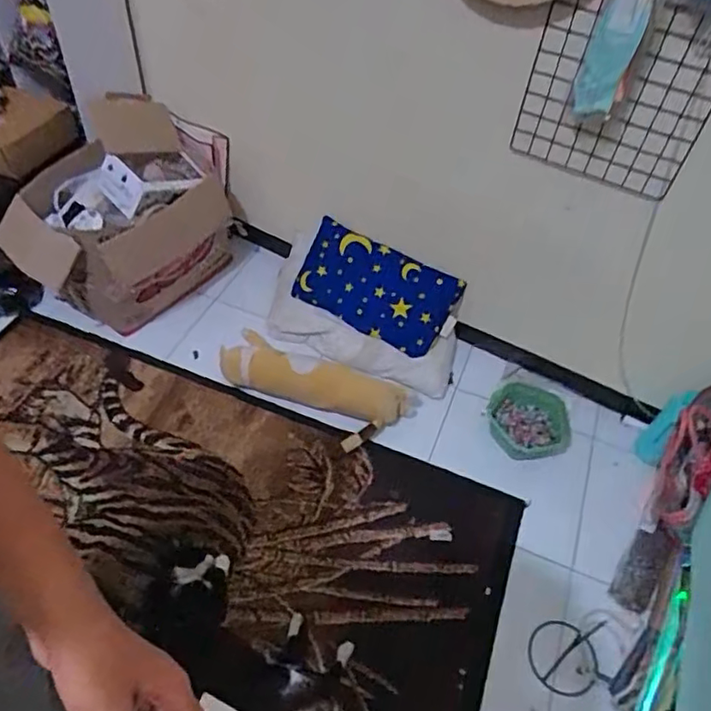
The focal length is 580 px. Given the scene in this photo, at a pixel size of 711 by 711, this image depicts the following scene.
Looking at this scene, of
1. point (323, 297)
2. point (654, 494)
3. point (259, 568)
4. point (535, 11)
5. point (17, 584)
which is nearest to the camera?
point (17, 584)

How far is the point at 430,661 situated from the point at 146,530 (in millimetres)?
683

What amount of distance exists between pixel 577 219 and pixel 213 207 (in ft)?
3.079

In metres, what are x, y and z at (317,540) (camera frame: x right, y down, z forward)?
(-0.089, 0.430, 1.358)

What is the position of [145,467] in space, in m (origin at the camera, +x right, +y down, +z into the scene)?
(-0.514, 0.273, 1.425)

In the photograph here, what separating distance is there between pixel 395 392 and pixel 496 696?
0.685 metres

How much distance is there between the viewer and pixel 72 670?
14.74 inches

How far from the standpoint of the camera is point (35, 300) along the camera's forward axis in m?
1.673

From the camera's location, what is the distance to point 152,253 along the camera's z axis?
1.451 meters

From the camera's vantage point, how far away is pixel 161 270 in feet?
4.859

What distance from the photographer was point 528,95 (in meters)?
1.217

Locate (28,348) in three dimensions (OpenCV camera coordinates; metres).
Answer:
(-0.886, -0.020, 1.581)

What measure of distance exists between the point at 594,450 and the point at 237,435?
0.922 meters

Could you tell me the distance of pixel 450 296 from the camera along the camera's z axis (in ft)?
5.322

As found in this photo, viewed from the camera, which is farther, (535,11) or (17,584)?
(535,11)

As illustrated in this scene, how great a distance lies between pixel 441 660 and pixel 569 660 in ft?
0.883

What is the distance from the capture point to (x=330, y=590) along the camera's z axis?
50.70 inches

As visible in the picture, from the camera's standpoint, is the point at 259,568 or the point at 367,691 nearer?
the point at 367,691

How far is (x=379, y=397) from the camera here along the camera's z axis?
1.474 m

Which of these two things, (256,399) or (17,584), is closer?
(17,584)

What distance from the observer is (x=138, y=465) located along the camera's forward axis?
142.9cm

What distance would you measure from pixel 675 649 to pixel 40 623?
1.215 m

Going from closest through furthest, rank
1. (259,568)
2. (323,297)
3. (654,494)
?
(259,568), (654,494), (323,297)
